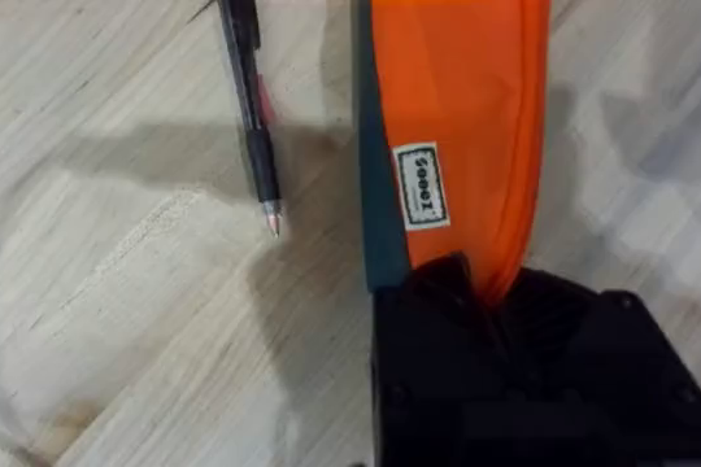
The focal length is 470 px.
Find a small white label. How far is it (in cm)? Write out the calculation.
Pixel: (414, 156)
Edges: (413, 145), (428, 228)
Size in pixels = sqrt((428 - 413)^2 + (228 - 145)^2) = 84 px
Real size ≈ 3.4 cm
Distance = focal length * real size / size in pixels = 470 * 3.4 / 84 = 19.0 cm
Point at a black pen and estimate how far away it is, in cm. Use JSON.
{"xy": [251, 97], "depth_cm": 22.1}
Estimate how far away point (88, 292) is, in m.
0.214
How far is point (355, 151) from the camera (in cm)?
24.2
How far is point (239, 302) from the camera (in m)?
0.231
